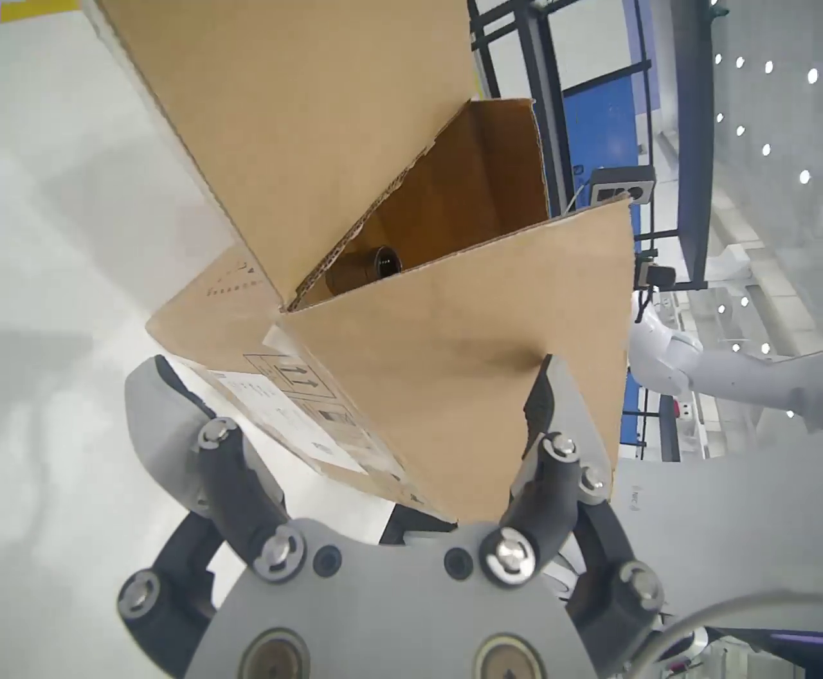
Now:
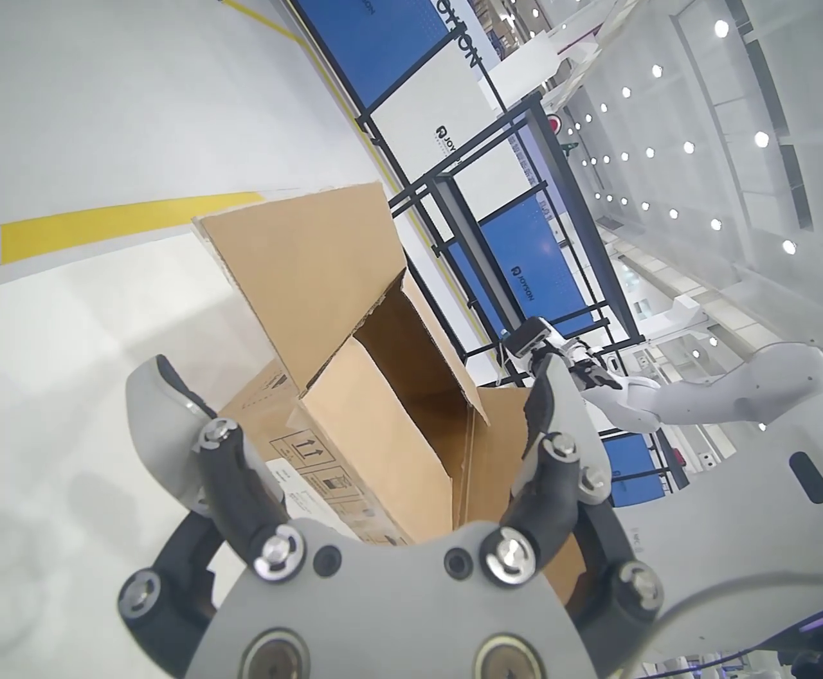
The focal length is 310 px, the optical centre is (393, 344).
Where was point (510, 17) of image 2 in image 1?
out of view
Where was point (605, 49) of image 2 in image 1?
out of view
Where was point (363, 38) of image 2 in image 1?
out of view
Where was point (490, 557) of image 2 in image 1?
on the gripper
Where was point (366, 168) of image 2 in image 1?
out of view
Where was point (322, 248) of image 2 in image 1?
[363, 22]
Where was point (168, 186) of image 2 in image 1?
out of view
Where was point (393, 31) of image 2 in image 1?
out of view
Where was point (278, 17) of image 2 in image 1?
out of view
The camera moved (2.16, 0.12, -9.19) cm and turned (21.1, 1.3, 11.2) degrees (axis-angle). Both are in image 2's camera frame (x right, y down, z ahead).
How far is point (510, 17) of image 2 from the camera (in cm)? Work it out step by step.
In image 1: out of view, so can't triangulate
Depth ≈ 358.0 cm
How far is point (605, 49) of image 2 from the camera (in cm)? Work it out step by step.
In image 1: out of view, so can't triangulate
Depth ≈ 369.6 cm
